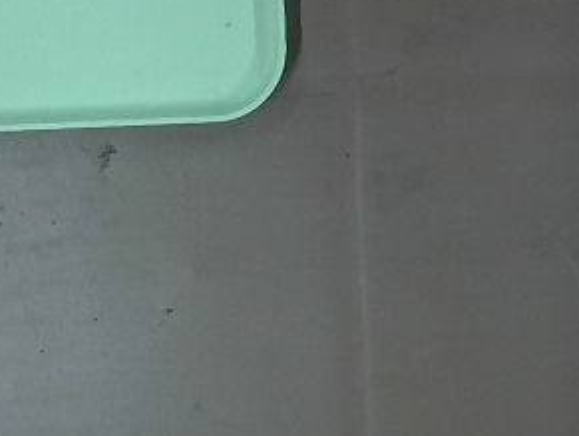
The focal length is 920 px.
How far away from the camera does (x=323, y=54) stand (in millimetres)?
443

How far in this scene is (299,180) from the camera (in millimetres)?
455

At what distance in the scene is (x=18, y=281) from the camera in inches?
18.41

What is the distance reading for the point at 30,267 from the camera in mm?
466

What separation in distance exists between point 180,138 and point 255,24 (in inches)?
2.61

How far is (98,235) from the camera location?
46.2cm

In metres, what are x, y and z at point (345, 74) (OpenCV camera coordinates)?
(0.027, -0.070, 0.445)

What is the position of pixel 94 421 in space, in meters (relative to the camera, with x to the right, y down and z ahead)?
(-0.100, 0.104, 0.481)

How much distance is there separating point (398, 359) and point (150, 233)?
141 mm

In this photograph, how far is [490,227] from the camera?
0.457 meters

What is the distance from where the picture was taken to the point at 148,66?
0.445 meters

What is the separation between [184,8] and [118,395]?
19.7cm

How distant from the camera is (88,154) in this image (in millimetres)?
455

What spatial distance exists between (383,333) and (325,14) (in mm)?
162

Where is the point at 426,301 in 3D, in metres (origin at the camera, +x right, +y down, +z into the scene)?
(0.070, 0.043, 0.465)

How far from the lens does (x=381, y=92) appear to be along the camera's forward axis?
446 mm

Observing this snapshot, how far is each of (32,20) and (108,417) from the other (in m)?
0.201

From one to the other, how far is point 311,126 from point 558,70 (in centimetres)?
12.4
